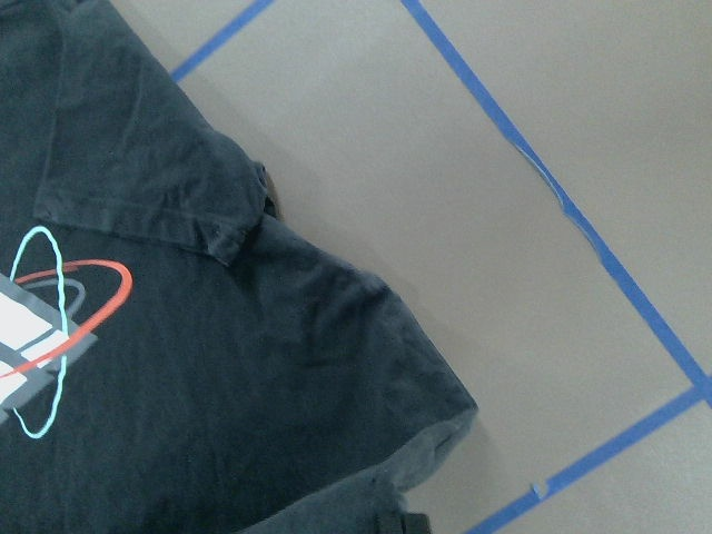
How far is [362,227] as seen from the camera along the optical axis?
1.212 feet

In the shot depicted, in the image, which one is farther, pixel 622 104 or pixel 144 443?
pixel 144 443

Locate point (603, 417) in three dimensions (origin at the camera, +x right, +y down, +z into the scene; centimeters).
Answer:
(16.2, 10.0, 33.8)

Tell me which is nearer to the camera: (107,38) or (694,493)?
(694,493)

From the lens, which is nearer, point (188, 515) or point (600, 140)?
point (600, 140)

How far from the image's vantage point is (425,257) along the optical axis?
361mm

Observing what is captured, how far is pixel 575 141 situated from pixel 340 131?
0.531ft

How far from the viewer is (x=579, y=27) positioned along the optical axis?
348 mm

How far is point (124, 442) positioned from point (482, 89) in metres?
0.367

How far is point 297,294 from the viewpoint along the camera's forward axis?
14.32 inches

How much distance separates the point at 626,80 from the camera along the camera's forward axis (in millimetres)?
342

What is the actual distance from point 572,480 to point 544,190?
193mm

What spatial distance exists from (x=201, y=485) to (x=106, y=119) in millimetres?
279

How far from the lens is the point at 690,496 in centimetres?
32.8

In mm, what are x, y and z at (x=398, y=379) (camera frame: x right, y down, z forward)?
(28, 77, 347)

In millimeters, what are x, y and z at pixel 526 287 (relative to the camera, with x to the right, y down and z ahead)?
(115, 15, 349)

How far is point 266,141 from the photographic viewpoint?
384 millimetres

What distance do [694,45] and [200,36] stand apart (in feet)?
1.142

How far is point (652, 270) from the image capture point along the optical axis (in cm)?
33.6

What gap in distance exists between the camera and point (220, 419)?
36.8cm

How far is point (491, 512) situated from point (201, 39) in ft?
1.321
